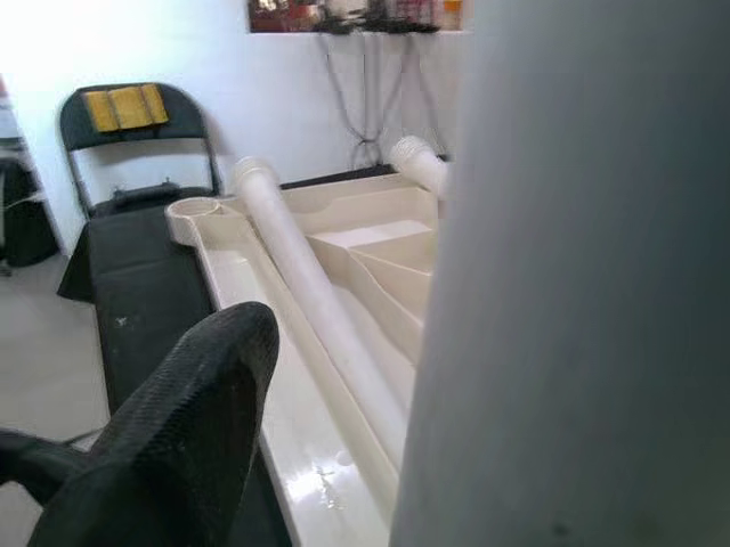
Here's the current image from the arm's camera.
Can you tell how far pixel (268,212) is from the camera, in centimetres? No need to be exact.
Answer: 45 cm
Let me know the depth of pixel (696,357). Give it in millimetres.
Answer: 67 mm
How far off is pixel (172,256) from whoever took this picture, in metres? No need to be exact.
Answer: 0.47 m
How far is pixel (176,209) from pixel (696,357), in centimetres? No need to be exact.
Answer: 51 cm
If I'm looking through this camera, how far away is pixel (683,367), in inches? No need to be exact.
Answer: 3 in
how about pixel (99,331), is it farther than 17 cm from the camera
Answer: yes
